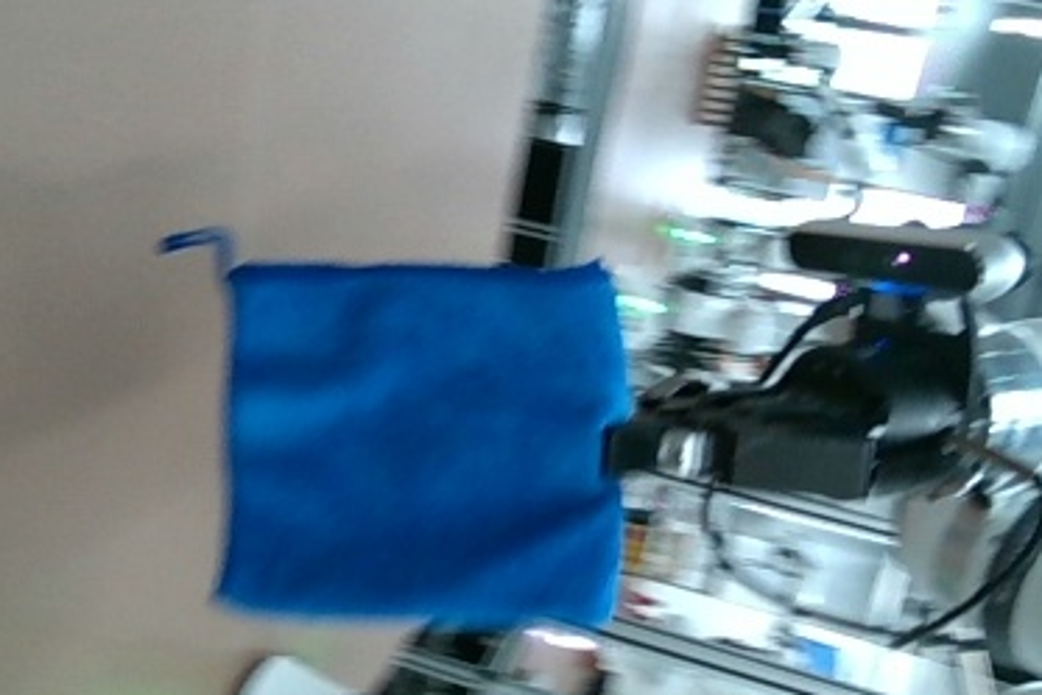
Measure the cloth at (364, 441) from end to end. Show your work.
Physical size ~ 15.2 cm
Endpoints: (231, 438), (603, 448)
Size in pixels = sqrt((603 - 231)**2 + (448 - 438)**2) = 372 px
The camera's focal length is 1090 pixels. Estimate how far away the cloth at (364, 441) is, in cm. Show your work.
Distance = focal length * physical size / size in pixels = 1090 * 15.2 / 372 = 44.5 cm
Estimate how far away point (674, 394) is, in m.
0.488
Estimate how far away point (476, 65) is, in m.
1.252
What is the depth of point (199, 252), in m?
0.764
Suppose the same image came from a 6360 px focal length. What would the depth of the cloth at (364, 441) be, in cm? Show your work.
Distance = focal length * physical size / size in pixels = 6360 * 15.2 / 372 = 259.9 cm
